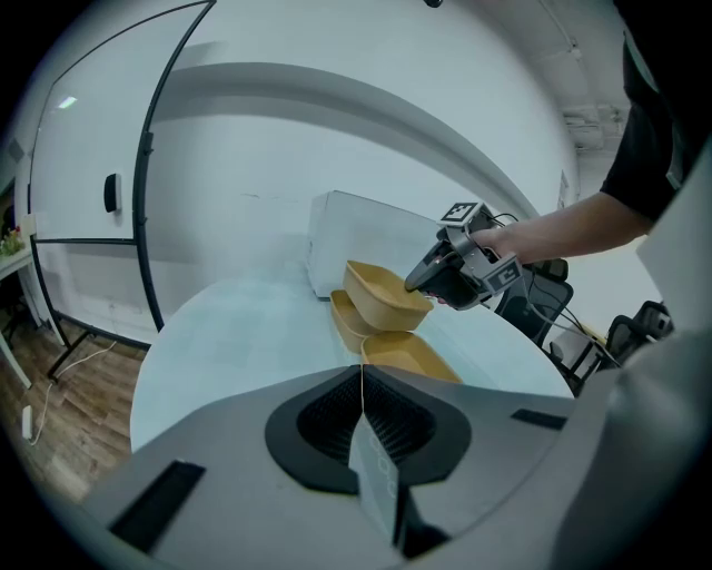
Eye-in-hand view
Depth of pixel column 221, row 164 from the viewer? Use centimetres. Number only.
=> 48
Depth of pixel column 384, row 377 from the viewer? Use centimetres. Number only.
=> 9
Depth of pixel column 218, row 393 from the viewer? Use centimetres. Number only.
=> 15
